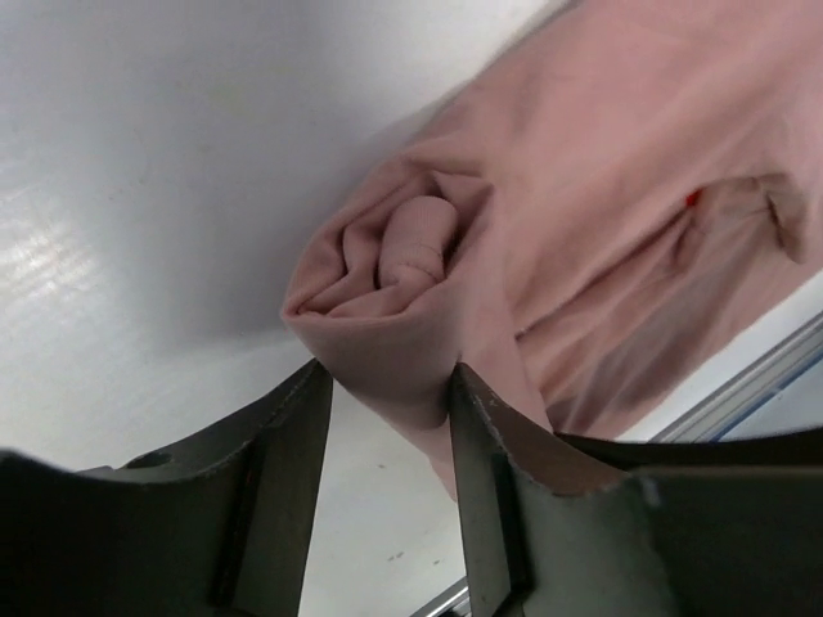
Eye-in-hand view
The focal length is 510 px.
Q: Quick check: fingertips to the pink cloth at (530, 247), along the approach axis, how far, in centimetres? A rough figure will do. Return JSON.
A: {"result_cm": 5}
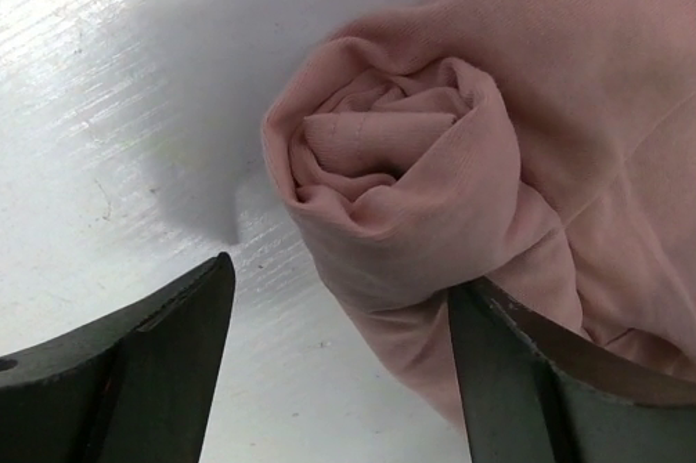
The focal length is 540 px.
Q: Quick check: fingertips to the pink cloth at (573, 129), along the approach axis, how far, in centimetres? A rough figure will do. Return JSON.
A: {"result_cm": 2}
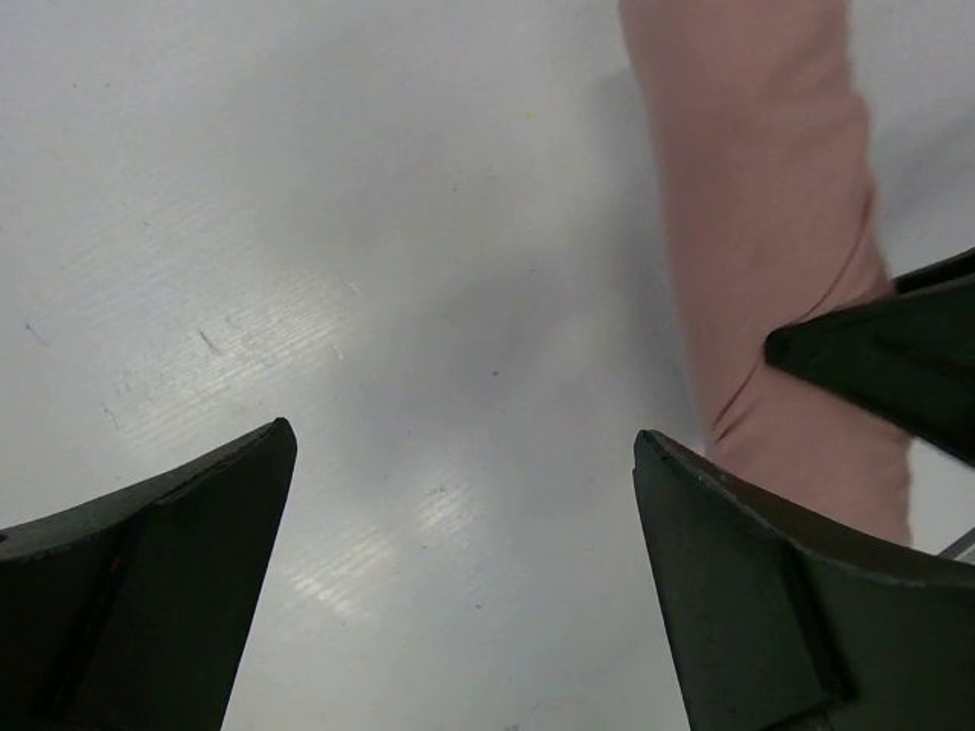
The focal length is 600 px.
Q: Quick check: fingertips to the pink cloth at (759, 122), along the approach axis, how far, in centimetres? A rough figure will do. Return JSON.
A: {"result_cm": 12}
